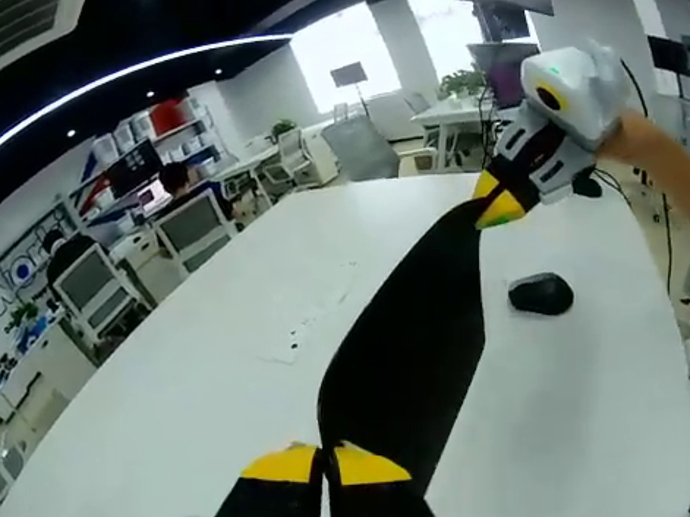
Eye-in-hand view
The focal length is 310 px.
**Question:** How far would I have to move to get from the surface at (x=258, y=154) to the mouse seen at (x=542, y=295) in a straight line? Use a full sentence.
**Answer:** Measured point to point, the surface at (x=258, y=154) and the mouse seen at (x=542, y=295) are 408.0 centimetres apart.

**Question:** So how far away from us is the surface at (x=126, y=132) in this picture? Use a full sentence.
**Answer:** Seen from the camera, the surface at (x=126, y=132) lies at a depth of 362.0 centimetres.

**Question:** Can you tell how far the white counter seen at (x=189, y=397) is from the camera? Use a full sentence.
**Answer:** From the viewpoint of this photo, the white counter seen at (x=189, y=397) is 44.0 centimetres away.

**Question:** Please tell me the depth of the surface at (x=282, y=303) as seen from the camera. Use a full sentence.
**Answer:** The camera is separated from the surface at (x=282, y=303) by 58.8 centimetres.

